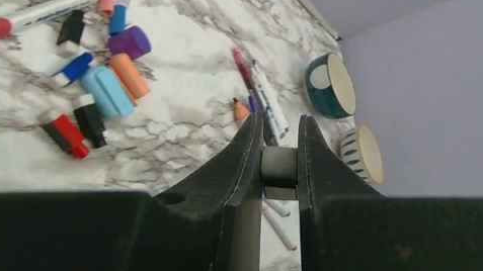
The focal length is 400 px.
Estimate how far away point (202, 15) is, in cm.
48.5
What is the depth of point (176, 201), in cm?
7.3
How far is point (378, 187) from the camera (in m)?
0.845
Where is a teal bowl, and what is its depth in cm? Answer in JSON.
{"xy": [329, 84], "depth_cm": 62.9}
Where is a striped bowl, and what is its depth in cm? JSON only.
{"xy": [357, 152], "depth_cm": 68.8}
